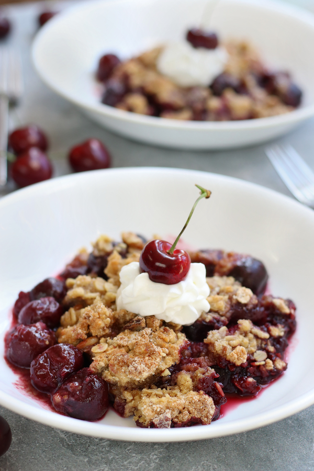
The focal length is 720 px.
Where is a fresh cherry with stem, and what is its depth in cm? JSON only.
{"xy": [168, 256], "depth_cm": 32.1}
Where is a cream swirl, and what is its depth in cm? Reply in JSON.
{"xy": [164, 295], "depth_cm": 32.5}
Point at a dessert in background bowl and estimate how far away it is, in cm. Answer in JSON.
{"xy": [198, 81], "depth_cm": 52.7}
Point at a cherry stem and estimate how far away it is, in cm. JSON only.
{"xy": [202, 195], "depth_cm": 32.7}
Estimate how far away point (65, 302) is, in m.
0.352
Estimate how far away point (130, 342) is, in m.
0.315
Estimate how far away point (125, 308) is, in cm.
33.3
